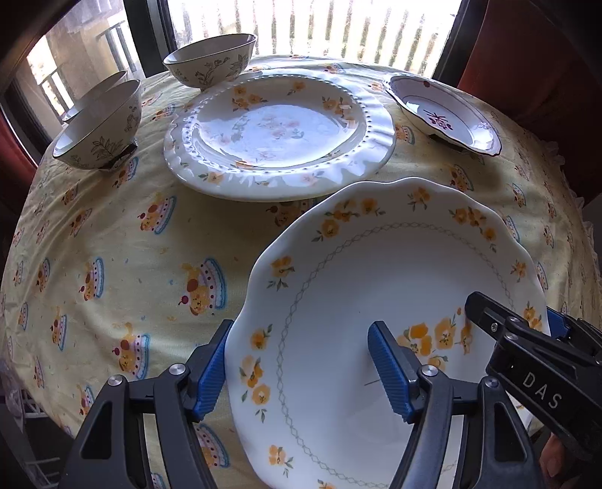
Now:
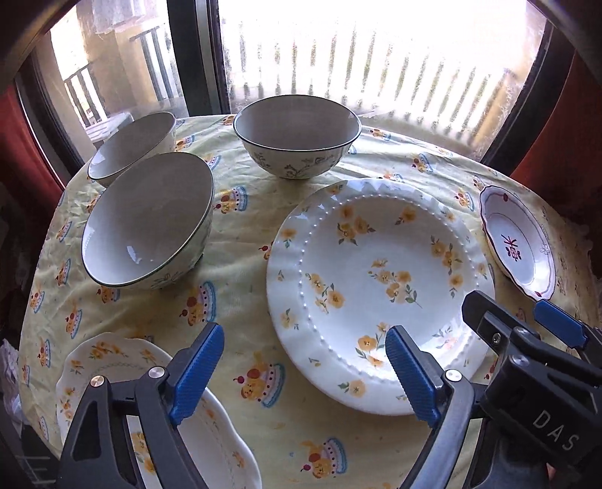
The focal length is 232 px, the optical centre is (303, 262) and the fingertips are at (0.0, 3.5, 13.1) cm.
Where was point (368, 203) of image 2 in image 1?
[259, 82]
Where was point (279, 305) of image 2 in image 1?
[169, 140]
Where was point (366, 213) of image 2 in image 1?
[258, 90]
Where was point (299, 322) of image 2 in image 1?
[179, 145]
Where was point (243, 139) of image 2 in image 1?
[167, 64]
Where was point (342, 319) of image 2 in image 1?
[225, 150]
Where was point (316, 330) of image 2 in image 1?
[191, 147]
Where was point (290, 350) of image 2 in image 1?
[170, 162]
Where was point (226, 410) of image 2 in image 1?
[126, 244]
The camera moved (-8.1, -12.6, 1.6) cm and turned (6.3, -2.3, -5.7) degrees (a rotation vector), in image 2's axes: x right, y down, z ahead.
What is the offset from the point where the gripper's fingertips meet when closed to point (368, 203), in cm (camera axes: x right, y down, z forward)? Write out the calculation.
In image 1: (259, 82)
Lens distortion: too large to triangulate
Estimated depth ≈ 20.3 cm
Right of the camera ≈ 6.0 cm
Down from the camera ≈ -5.5 cm
Offset = (right, down, depth) − fingertips = (6.0, -5.5, 20.3) − (0.0, 3.5, 13.1) = (6.0, -9.0, 7.2) cm
Would closing now pinch that exact spot? no
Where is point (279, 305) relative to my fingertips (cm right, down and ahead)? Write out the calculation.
In image 1: (169, 140)
Lens distortion: too large to triangulate
Estimated depth ≈ 15.3 cm
Right of the camera = (x − centre x) × depth / focal length = (279 − 303) × 15.3 / 232 = -1.6 cm
Down from the camera = (y − centre y) × depth / focal length = (305 − 262) × 15.3 / 232 = 2.8 cm
Offset = (right, down, depth) − fingertips = (-1.6, 2.8, 15.3) − (0.0, 3.5, 13.1) = (-1.6, -0.7, 2.2) cm
Would closing now pinch that exact spot? no
